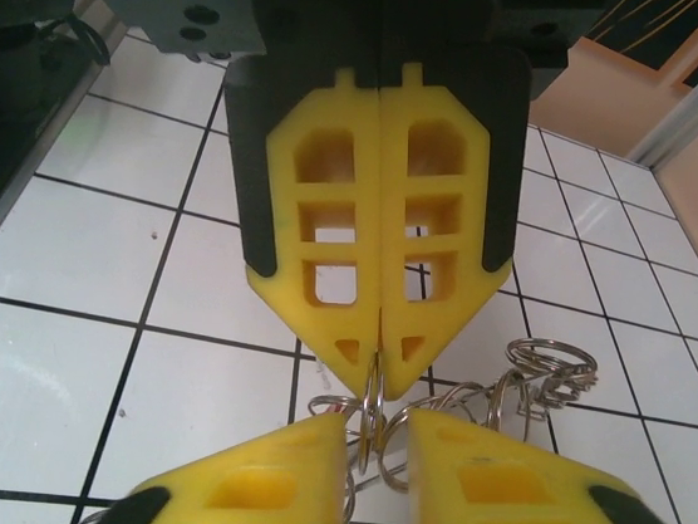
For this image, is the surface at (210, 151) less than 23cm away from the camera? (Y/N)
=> N
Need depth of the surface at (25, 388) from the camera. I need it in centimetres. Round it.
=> 27cm
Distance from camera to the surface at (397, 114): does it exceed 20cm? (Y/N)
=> N
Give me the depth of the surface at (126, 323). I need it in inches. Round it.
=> 12in
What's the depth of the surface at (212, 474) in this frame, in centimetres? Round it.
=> 7cm
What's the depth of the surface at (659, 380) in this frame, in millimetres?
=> 446mm
